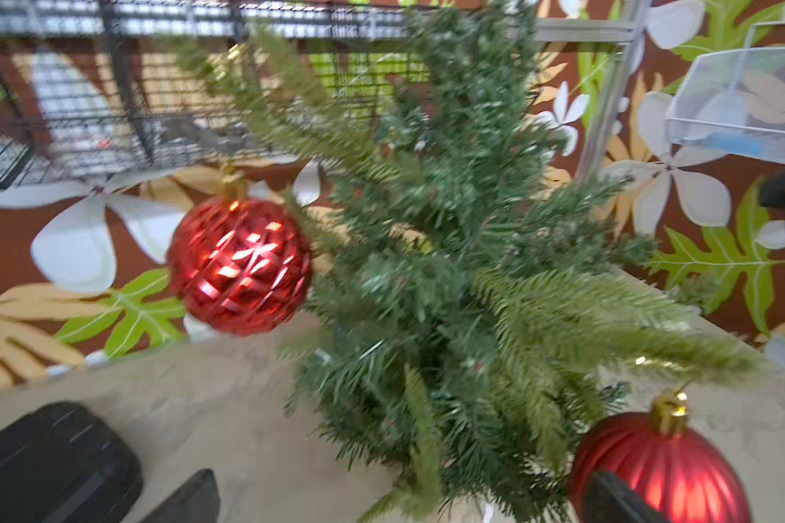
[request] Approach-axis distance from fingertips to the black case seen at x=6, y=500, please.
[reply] 0.137 m
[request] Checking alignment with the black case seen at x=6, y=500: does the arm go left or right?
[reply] left
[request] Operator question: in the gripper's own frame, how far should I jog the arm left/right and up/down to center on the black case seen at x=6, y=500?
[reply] left: 0.331 m, down: 0.203 m
